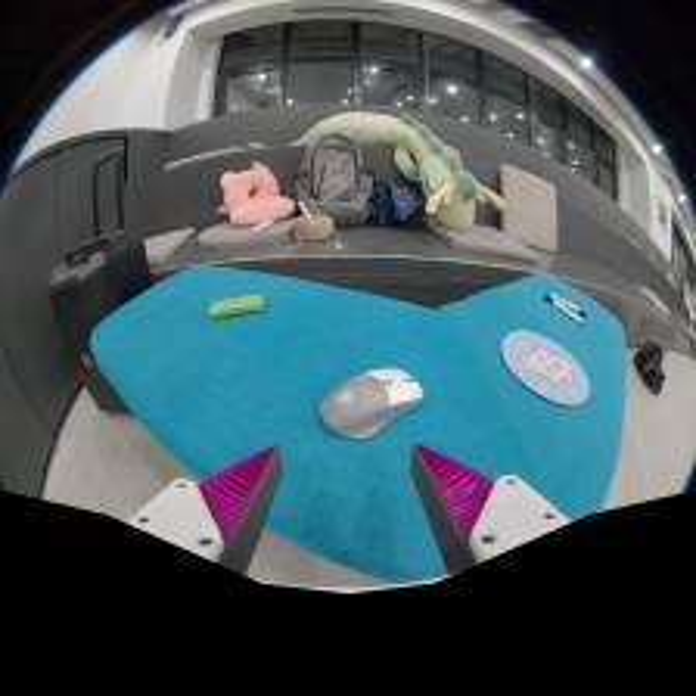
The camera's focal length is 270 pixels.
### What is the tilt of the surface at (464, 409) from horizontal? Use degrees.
0 degrees

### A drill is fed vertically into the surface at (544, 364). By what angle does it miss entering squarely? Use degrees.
2 degrees

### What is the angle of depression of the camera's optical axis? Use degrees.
37 degrees

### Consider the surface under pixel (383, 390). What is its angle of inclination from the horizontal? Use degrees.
15 degrees

